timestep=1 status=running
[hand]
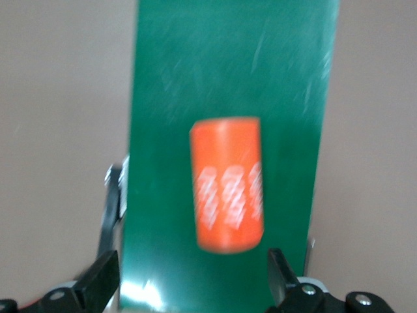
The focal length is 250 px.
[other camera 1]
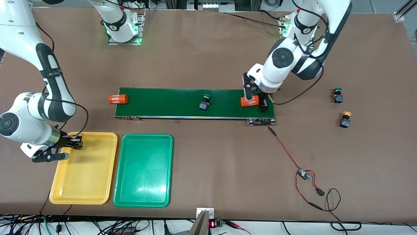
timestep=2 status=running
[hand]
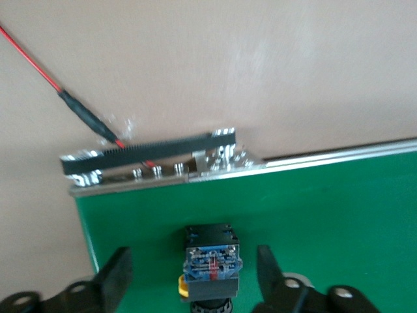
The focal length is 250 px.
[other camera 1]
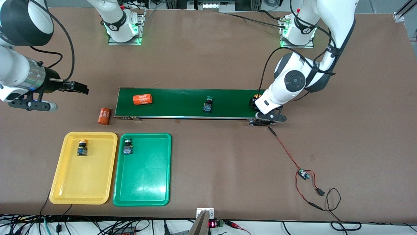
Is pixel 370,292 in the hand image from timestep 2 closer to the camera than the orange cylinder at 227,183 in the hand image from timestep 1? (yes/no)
No.
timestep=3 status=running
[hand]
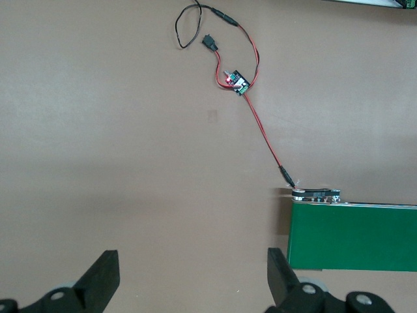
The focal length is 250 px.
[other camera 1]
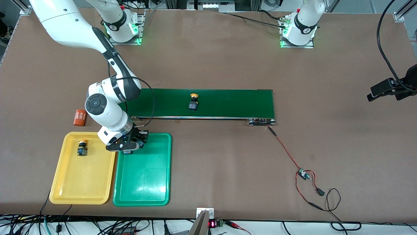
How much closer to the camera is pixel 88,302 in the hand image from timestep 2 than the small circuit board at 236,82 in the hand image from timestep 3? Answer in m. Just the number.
0.473
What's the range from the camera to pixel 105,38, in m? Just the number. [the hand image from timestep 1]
0.257
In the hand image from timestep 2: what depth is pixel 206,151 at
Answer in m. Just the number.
0.194
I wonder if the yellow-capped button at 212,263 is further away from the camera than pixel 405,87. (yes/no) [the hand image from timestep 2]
No.
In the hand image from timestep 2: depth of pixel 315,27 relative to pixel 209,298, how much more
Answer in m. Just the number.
0.062
